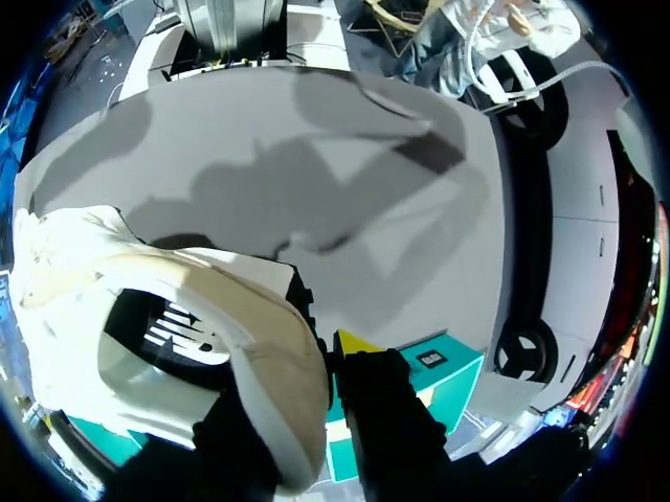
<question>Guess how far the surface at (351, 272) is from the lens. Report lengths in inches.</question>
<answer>16</answer>
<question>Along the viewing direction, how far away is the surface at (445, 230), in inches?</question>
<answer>18</answer>
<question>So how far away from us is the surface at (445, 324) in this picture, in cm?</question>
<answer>49</answer>
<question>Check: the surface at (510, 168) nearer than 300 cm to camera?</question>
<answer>Yes.</answer>
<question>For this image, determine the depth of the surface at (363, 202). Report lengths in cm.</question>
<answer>39</answer>
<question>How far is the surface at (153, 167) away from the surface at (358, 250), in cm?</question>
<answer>41</answer>
